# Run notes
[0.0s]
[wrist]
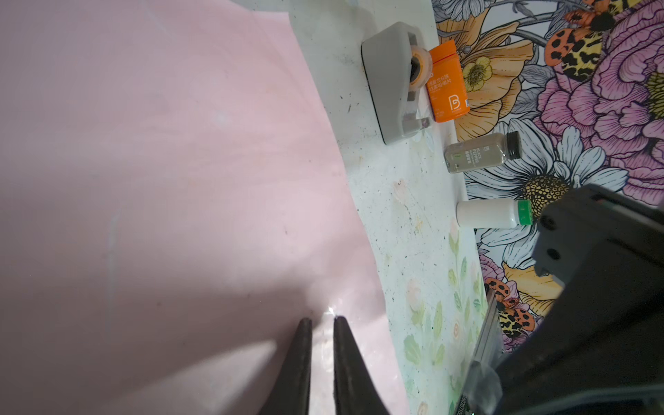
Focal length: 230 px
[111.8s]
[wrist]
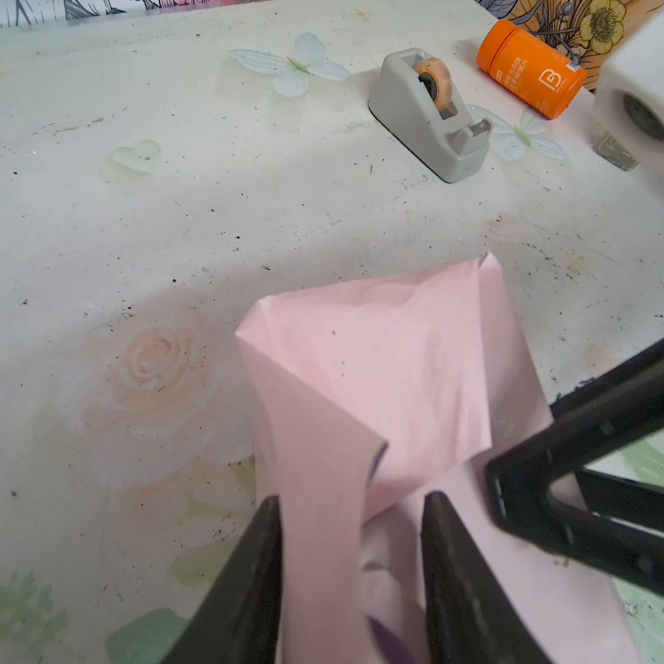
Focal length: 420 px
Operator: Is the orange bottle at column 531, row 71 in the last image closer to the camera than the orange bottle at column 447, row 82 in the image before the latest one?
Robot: no
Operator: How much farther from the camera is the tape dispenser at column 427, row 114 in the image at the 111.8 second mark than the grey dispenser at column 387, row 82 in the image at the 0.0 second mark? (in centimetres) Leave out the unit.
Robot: 9.7
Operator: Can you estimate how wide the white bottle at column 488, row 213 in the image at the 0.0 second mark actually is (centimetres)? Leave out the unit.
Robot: 4.9
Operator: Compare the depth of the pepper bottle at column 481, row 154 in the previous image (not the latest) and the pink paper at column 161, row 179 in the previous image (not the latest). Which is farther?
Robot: pepper bottle
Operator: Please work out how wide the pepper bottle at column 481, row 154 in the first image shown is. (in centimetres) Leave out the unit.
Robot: 4.9
